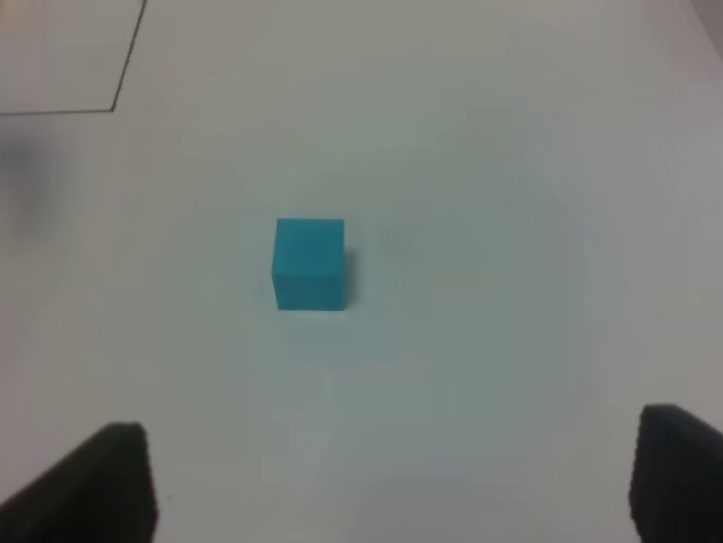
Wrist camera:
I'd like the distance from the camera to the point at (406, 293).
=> ~0.395 metres.
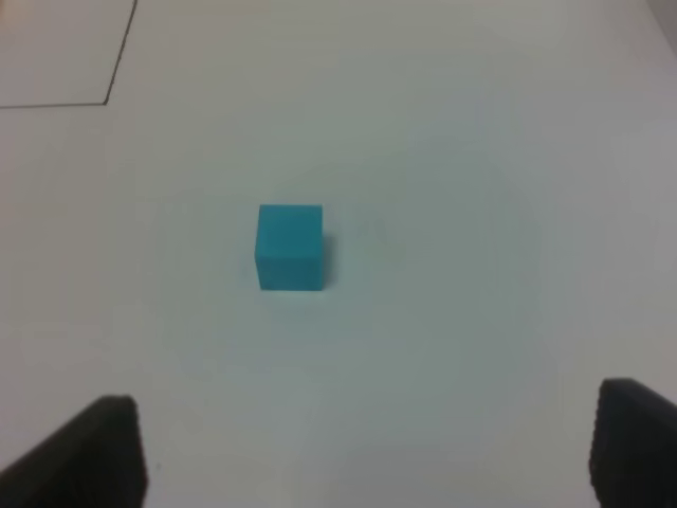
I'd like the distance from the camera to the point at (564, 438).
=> ~0.326 metres.
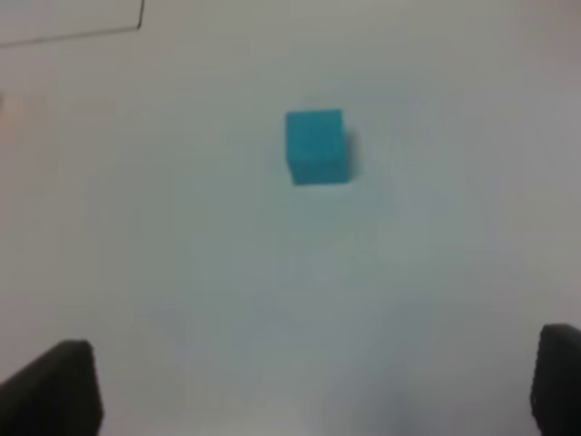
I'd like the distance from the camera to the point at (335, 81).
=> ~0.417 metres.
